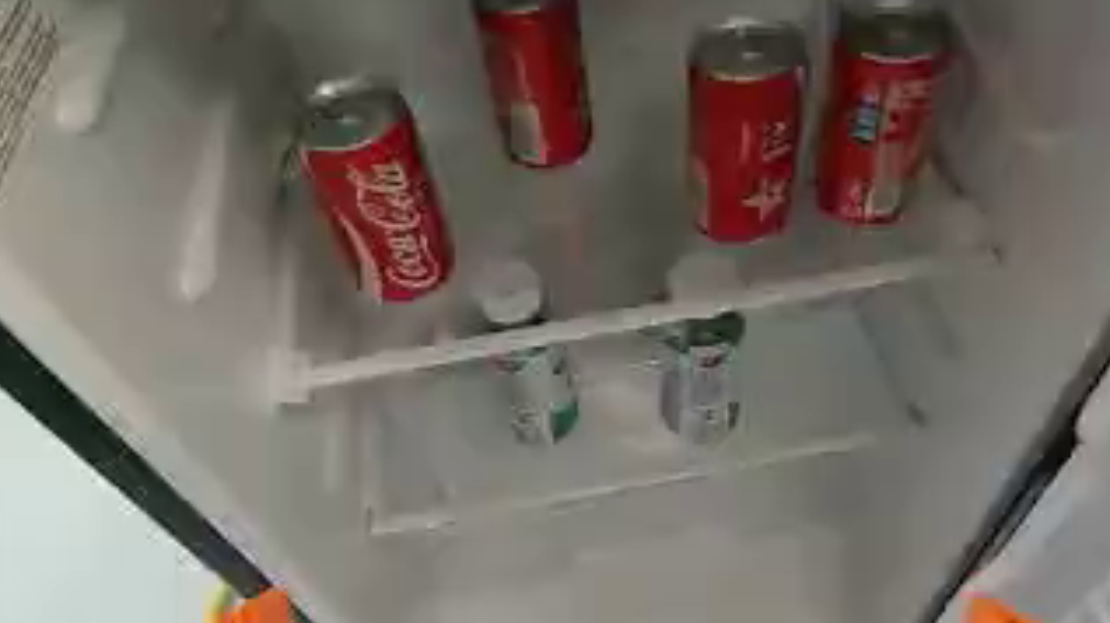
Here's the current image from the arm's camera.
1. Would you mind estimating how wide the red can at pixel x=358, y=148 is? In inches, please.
2.0
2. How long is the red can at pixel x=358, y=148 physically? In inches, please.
4.3
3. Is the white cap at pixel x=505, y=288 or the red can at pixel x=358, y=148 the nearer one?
red can
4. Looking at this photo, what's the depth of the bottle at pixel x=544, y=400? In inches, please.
22.2
